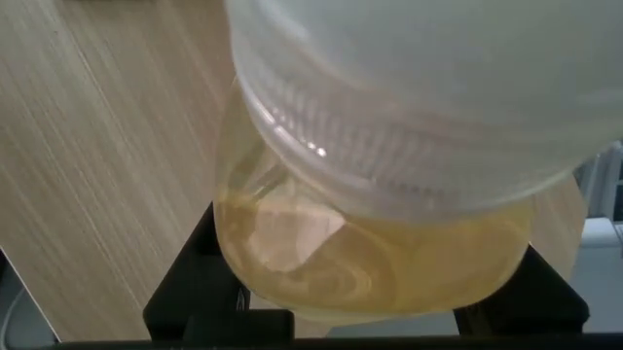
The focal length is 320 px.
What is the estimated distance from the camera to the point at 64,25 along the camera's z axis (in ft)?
1.151

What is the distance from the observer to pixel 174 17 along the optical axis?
17.10 inches

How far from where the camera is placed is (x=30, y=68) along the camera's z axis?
0.323 m

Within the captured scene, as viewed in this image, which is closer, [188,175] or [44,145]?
[44,145]

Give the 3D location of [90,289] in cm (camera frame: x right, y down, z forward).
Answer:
(-21.9, 11.4, 31.3)

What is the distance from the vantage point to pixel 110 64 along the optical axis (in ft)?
1.215

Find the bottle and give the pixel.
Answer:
(390, 214)

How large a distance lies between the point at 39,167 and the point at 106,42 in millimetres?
164

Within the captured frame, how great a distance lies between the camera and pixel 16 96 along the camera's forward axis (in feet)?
1.021

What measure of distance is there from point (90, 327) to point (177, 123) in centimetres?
23.8

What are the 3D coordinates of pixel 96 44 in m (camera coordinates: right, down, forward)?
(-0.248, -0.151, 0.366)

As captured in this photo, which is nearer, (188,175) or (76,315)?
(76,315)

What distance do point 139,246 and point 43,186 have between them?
10.7 centimetres

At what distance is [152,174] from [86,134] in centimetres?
7.7

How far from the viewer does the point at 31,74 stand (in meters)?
0.323

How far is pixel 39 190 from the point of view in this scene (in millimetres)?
306

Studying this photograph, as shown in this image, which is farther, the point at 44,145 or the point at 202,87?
the point at 202,87

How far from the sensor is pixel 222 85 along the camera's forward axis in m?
0.455
